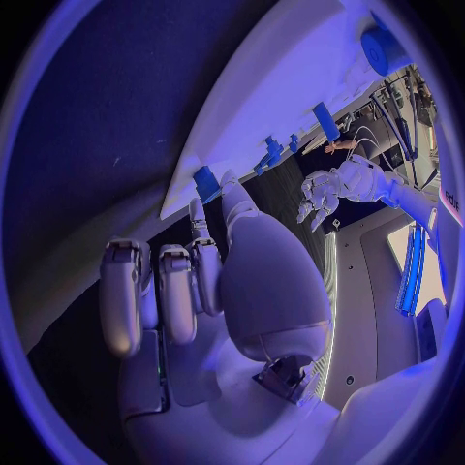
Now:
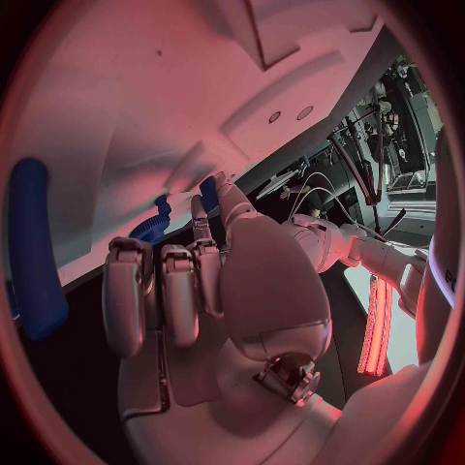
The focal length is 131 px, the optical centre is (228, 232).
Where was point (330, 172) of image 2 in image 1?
[374, 127]
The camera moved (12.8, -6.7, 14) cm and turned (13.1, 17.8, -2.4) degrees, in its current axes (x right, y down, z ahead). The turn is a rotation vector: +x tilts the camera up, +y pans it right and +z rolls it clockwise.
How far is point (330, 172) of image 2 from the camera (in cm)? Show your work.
Match in image 1: (374, 127)
Lens distortion: too large to triangulate
Depth ≈ 111.8 cm
